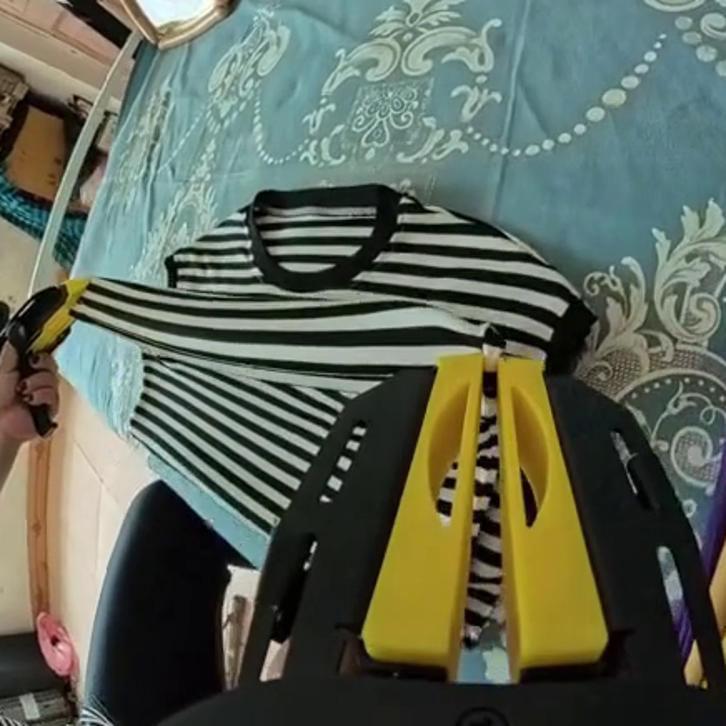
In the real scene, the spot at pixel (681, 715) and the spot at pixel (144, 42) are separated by 1591 millimeters, point to point.
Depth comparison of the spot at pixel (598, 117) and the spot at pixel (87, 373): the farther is the spot at pixel (87, 373).
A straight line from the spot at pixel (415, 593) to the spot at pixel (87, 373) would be 1102 millimeters long.
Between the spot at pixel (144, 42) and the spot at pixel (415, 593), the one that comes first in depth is the spot at pixel (415, 593).
